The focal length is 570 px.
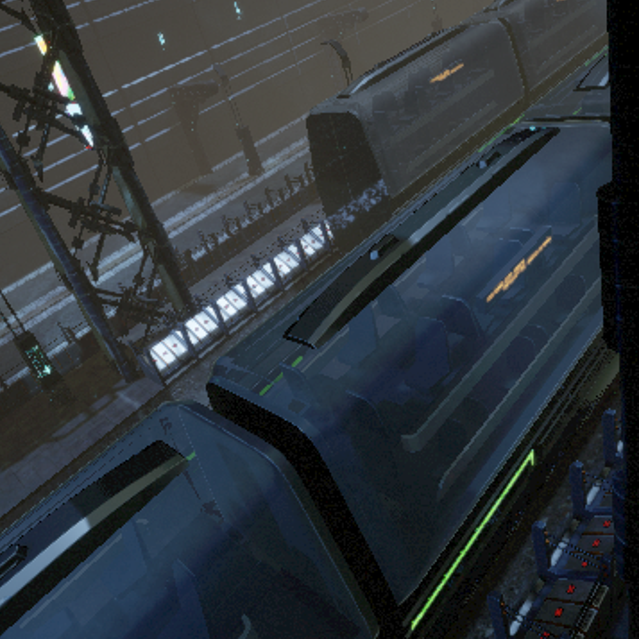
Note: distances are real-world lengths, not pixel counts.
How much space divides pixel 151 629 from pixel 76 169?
24729mm

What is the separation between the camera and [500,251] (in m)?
8.97

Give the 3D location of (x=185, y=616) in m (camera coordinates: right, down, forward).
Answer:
(-1.37, 2.96, 5.88)

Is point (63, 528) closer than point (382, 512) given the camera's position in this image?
Yes

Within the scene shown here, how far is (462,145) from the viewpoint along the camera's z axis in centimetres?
1813

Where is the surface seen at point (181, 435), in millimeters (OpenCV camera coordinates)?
(-3475, 2843, 14239)

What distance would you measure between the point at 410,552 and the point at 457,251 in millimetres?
4921

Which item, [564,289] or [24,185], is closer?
[564,289]

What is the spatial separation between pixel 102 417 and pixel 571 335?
11410mm

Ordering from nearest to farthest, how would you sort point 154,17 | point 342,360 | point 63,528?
point 63,528
point 342,360
point 154,17

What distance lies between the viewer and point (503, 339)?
819 cm

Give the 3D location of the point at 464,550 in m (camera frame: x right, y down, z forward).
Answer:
(1.88, 3.01, 8.05)

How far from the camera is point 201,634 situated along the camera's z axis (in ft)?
18.7

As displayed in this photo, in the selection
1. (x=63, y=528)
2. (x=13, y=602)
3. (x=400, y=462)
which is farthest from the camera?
(x=400, y=462)

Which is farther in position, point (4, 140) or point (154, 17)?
point (154, 17)

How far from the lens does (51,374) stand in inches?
603

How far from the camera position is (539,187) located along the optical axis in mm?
11501

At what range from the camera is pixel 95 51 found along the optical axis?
25.9 metres

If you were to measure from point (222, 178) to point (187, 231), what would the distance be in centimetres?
632

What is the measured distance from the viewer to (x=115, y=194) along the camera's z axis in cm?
2830

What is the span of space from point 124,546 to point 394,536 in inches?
150

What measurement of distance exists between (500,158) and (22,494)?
12.7 meters

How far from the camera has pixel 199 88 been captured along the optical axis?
27099mm
